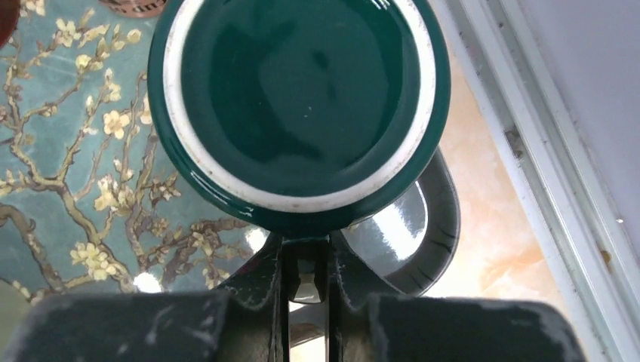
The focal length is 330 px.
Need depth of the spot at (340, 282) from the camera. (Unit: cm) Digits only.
8.1
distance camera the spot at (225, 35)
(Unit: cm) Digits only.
9.4
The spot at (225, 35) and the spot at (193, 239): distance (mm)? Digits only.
118
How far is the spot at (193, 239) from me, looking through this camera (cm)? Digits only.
17.7
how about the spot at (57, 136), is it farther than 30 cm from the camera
No.
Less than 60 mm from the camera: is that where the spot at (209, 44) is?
No.
